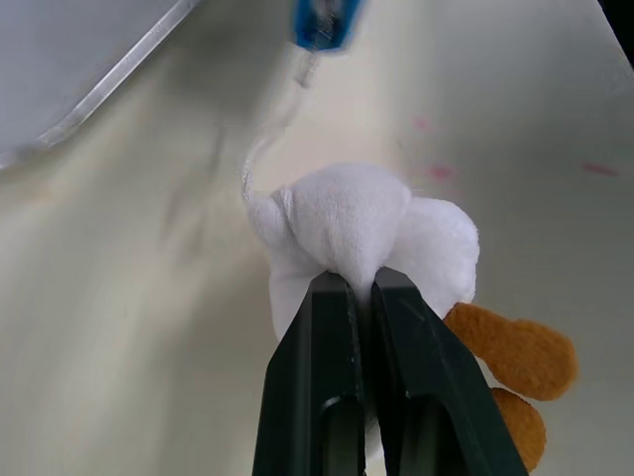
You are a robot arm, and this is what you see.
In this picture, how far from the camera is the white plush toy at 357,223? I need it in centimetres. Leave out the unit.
9.2

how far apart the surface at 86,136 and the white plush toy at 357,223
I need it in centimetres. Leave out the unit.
14.2

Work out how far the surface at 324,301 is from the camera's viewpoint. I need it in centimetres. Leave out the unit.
7.5

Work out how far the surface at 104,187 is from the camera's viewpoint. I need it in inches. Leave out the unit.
6.3

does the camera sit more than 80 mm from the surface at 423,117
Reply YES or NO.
YES

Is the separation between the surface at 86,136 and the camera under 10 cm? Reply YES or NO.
NO

